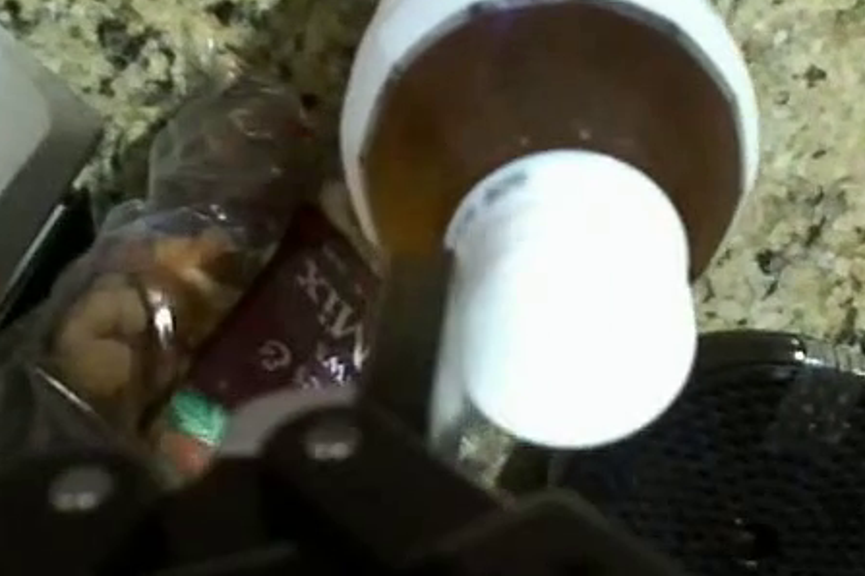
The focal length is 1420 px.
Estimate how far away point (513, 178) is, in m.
0.185
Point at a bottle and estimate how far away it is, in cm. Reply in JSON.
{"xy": [548, 122], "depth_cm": 19.4}
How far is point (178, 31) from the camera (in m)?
0.364
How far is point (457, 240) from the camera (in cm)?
18.8
